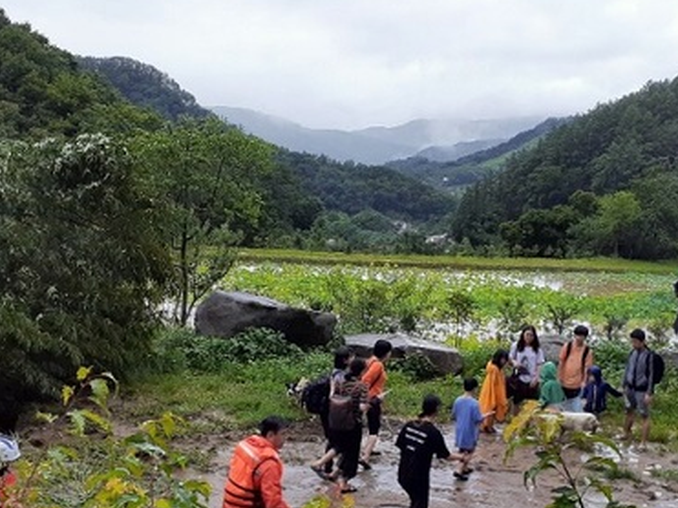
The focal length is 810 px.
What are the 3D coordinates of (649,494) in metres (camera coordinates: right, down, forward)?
(3.57, 2.76, 8.90)

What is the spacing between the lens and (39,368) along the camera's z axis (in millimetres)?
11562

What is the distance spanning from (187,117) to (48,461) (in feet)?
65.7

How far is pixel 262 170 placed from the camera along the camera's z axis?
2152 cm

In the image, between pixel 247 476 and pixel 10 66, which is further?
pixel 10 66

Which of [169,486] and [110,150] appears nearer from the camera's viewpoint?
[169,486]

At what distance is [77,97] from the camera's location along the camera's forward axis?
156 feet

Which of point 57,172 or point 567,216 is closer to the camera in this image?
point 57,172

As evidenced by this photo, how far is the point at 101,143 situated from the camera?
1312 centimetres

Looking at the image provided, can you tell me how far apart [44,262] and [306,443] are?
4.77 metres

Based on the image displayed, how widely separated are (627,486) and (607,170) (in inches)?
2853

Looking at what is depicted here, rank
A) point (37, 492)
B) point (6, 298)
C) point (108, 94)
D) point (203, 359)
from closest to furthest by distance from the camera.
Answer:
point (37, 492)
point (6, 298)
point (203, 359)
point (108, 94)

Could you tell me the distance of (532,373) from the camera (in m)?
11.4

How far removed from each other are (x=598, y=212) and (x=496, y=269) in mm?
18961

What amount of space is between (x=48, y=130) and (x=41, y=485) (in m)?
38.7

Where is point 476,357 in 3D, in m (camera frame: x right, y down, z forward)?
(2.67, 2.01, 15.53)

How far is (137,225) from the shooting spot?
13.6 meters

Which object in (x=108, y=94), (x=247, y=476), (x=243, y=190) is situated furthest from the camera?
(x=108, y=94)

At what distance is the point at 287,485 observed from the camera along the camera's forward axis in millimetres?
9352

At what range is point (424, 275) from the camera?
119ft

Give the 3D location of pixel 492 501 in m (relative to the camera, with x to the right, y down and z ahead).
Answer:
(1.69, 2.73, 8.67)

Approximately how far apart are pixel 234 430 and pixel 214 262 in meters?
8.87

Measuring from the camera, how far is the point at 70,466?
429cm
